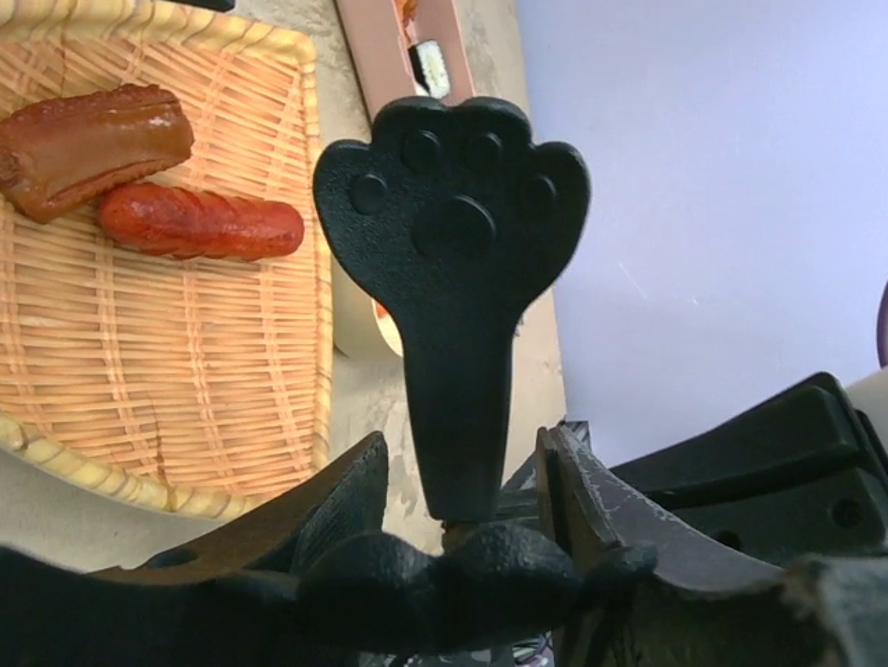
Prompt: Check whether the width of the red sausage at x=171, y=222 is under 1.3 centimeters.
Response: No.

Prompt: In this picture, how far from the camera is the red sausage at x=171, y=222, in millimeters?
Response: Approximately 225 millimeters.

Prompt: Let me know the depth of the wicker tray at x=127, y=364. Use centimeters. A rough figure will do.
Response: Approximately 23 centimeters.

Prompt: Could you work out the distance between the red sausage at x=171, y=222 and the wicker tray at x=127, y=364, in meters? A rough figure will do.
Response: Approximately 0.06 meters.

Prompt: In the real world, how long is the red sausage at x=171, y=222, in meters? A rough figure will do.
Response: Approximately 0.09 meters.

